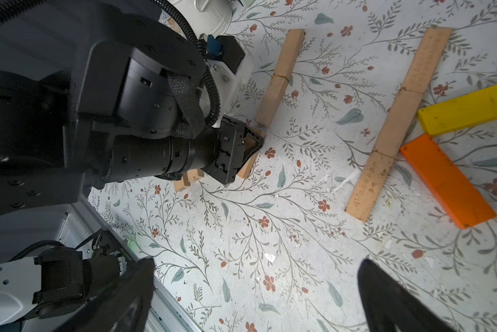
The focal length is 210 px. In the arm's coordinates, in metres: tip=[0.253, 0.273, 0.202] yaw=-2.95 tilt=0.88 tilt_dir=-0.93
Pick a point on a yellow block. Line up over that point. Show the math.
Yellow block: at (481, 103)
Spot straight below the gripper: (328, 241)
Offset right in the image ~ 0.162 m
Offset up in the image ~ 0.127 m
Image right, in the arm's axes = (cos(yaw), sin(yaw)) = (cos(-2.95), sin(-2.95)) = (-0.982, -0.190)
Image up, in the arm's axes = (-sin(yaw), cos(yaw)) = (0.190, -0.982)
Move = offset right * image right + offset up * image up = 0.162 * (-0.982, -0.190) + 0.127 * (0.190, -0.982) = (-0.135, -0.155) m
Goal = tip + move = (0.253, 0.273) + (-0.135, -0.155) = (0.118, 0.118) m
Distance to move = sqrt((-0.135)**2 + (-0.155)**2) = 0.206 m
Lined up to begin with (within 0.02 m)? 0.206 >= 0.02, so no
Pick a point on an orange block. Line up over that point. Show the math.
Orange block: at (446, 180)
Spot straight below the gripper: (328, 241)
Offset right in the image ~ 0.123 m
Offset up in the image ~ 0.060 m
Image right, in the arm's axes = (cos(yaw), sin(yaw)) = (cos(-2.95), sin(-2.95)) = (-0.982, -0.190)
Image up, in the arm's axes = (-sin(yaw), cos(yaw)) = (0.190, -0.982)
Move = offset right * image right + offset up * image up = 0.123 * (-0.982, -0.190) + 0.060 * (0.190, -0.982) = (-0.109, -0.082) m
Goal = tip + move = (0.253, 0.273) + (-0.109, -0.082) = (0.144, 0.191) m
Distance to move = sqrt((-0.109)**2 + (-0.082)**2) = 0.136 m
Lined up to begin with (within 0.02 m)? 0.136 >= 0.02, so no
